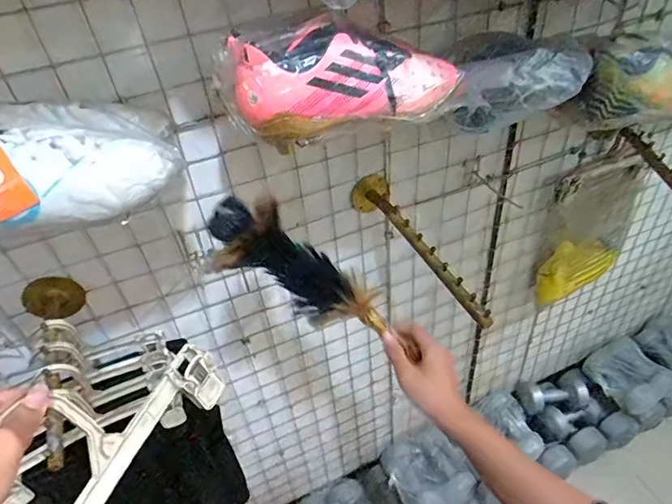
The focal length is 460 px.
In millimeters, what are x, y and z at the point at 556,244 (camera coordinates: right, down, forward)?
(512, -18, 1068)

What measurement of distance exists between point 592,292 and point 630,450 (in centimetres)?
47.3

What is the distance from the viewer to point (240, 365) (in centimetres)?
88.3

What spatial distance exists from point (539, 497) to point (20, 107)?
24.21 inches

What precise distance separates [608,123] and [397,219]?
0.325m

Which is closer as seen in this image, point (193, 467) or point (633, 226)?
point (193, 467)

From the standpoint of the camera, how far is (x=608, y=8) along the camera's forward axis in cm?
68.3

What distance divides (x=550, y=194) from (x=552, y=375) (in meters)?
0.742

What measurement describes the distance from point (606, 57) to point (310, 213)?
466 mm

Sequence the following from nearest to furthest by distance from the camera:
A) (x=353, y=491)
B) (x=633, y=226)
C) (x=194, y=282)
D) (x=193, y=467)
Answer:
1. (x=194, y=282)
2. (x=193, y=467)
3. (x=633, y=226)
4. (x=353, y=491)

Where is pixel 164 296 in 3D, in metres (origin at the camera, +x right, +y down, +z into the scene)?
(-0.270, 0.071, 0.728)

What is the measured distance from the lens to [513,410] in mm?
1336

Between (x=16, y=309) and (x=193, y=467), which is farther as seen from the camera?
(x=193, y=467)

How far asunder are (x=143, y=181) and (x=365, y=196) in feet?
1.399

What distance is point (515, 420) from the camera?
1.317 m

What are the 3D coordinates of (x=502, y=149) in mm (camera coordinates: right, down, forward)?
(298, -184, 825)

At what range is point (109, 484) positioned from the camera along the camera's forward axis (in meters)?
0.352

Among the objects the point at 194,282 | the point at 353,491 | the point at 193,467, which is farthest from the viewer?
the point at 353,491

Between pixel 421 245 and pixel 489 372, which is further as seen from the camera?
pixel 489 372

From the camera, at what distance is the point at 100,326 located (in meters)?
0.712

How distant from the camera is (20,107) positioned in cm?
43.6

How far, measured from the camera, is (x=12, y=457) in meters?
0.263

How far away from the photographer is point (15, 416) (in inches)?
11.56
